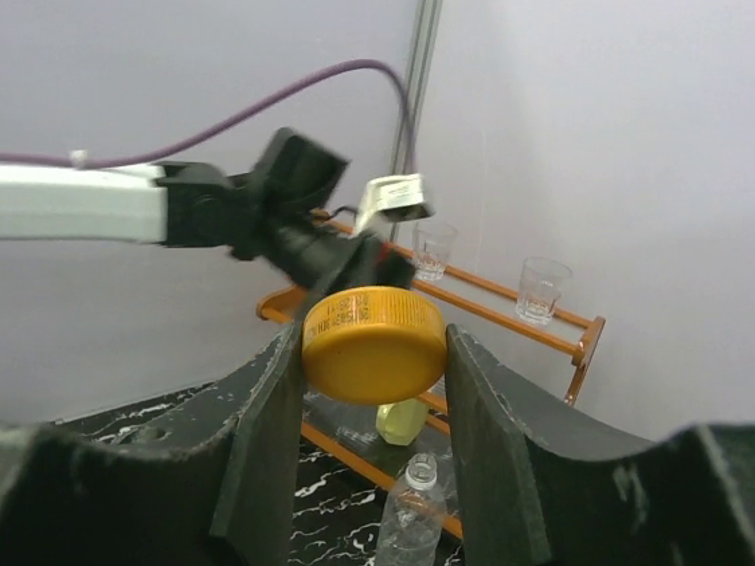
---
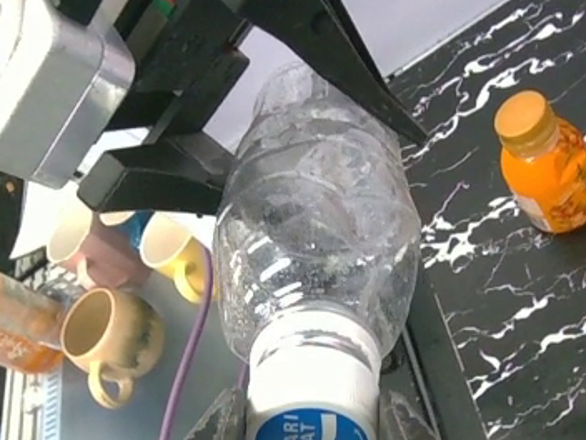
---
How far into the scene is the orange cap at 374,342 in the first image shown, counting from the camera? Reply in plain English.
4.9 in from the camera.
